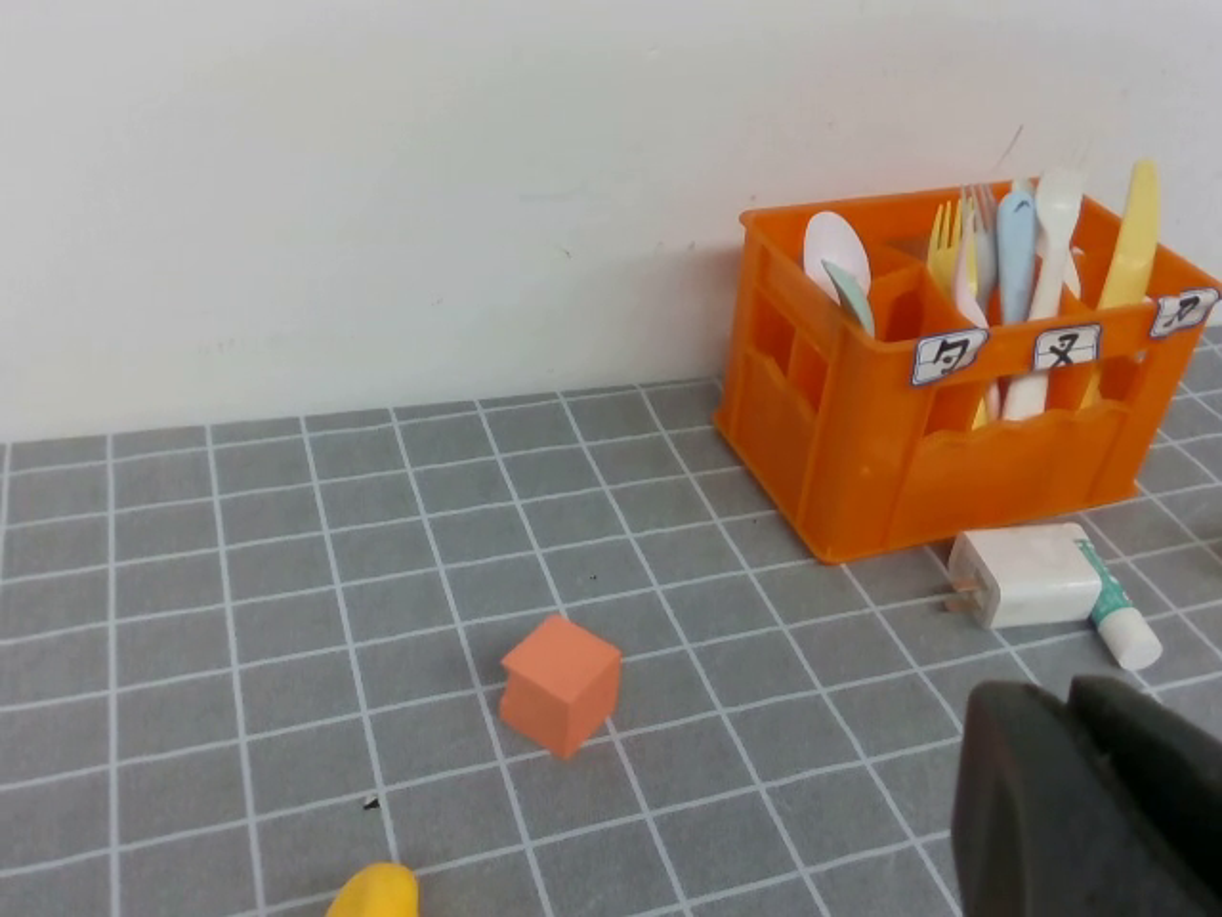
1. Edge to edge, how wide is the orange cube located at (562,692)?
5.2 cm
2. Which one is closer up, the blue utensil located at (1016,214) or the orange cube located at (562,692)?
the orange cube
